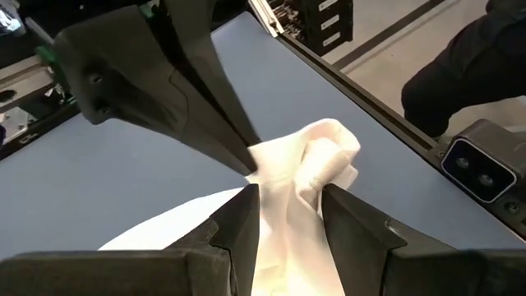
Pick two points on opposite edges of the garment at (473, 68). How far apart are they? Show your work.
Physical span ≈ 17.3 cm
Endpoints: (449, 43), (503, 98)
Apparent span = √((503 - 449)² + (98 - 43)²) = 77 px
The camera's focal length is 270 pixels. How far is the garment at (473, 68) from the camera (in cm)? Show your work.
Depth = focal length · physical span / apparent span = 270 · 17.3 / 77 = 60.7 cm
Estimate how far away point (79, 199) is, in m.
0.338
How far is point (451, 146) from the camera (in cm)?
19.5
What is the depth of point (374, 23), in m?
1.695
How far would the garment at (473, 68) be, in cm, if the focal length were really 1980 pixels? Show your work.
Depth = focal length · physical span / apparent span = 1980 · 17.3 / 77 = 444.9 cm
